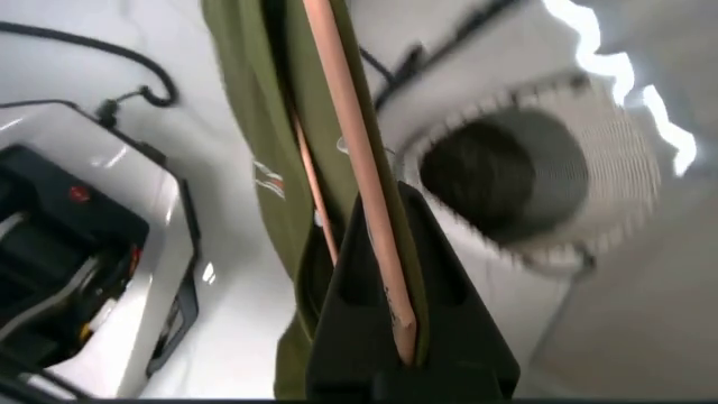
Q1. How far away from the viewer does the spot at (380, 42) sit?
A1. Roughly 40.8 inches.

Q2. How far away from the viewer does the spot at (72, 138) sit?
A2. Roughly 25.7 inches.

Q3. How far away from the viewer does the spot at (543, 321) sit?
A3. Roughly 47.3 inches.

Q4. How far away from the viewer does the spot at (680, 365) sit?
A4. Roughly 35.1 inches.

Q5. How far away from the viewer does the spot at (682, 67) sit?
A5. Roughly 42.5 inches.

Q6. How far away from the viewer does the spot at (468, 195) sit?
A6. Roughly 42.4 inches.

